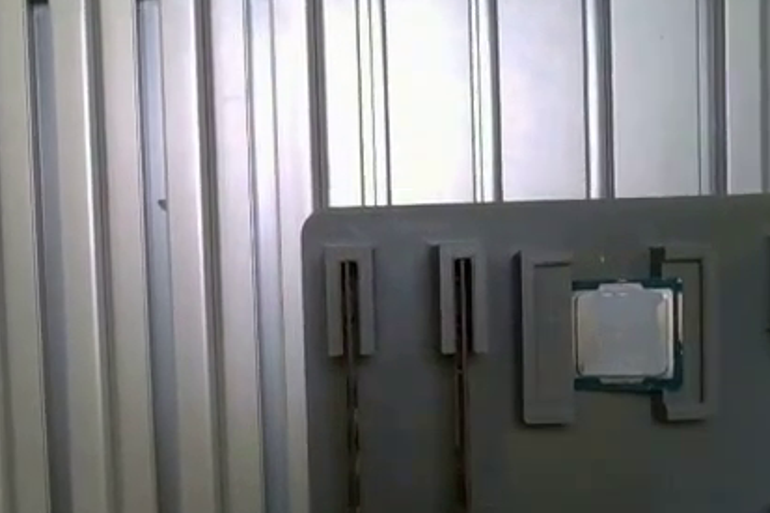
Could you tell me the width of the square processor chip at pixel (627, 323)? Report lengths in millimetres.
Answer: Approx. 33 millimetres
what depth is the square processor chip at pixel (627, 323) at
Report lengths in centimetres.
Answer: Approx. 24.3 centimetres
